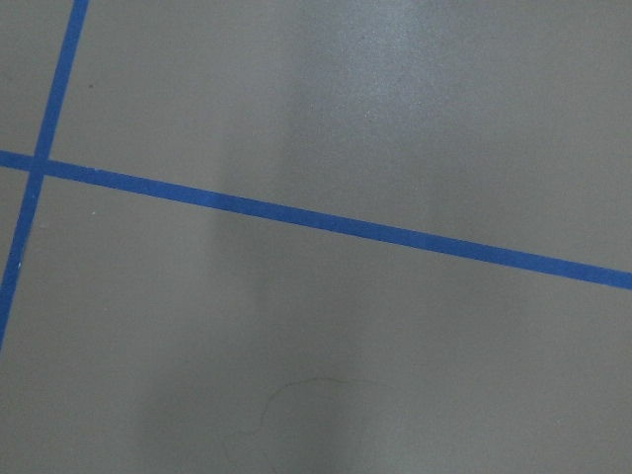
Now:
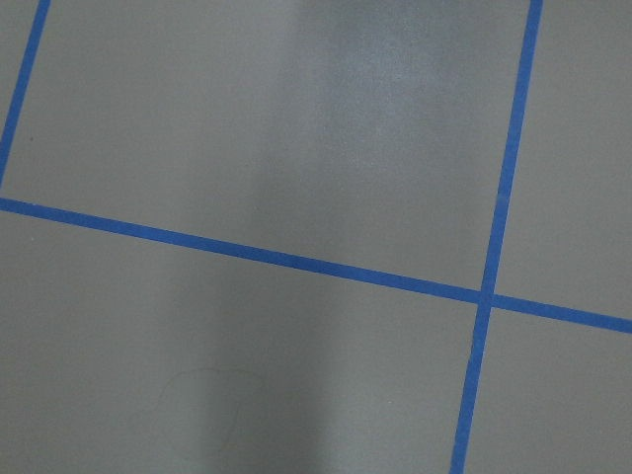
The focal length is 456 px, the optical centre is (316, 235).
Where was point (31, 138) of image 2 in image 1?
[89, 86]
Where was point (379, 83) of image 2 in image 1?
[533, 19]
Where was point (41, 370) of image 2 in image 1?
[108, 380]
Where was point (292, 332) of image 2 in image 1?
[429, 331]
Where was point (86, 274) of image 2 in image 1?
[164, 257]
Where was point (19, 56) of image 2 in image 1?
out of view
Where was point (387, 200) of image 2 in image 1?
[546, 166]
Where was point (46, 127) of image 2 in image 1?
[110, 72]
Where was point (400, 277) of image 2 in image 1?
[565, 263]
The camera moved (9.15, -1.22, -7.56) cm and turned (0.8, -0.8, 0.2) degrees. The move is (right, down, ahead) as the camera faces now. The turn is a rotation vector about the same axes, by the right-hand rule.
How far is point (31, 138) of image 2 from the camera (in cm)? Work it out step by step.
In image 1: (89, 86)
Lens distortion: small
Without the rotation = (89, 86) rotated by (-0.8, 0.8, -0.2) degrees = (97, 95)
Shift in x = 97 - 31 = 66 px
Pixels from centre = 97 - 316 = -219 px
Depth = (focal length * move right - pixels from centre * move ahead) / shift = (456 * 9.15 - (-219) * (-7.56)) / 66 = (4172.4 - 1655.64) / 66 = 2516.76 / 66 = 38.1 cm
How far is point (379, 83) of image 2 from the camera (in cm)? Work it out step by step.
In image 1: (533, 19)
Lens distortion: small
Without the rotation = (533, 19) rotated by (-0.8, 0.8, -0.2) degrees = (539, 25)
Shift in x = 539 - 379 = 160 px
Pixels from centre = 539 - 316 = 223 px
Depth = (focal length * move right - pixels from centre * move ahead) / shift = (456 * 9.15 - 223 * (-7.56)) / 160 = (4172.4 - (-1685.88)) / 160 = 5858.28 / 160 = 36.6 cm
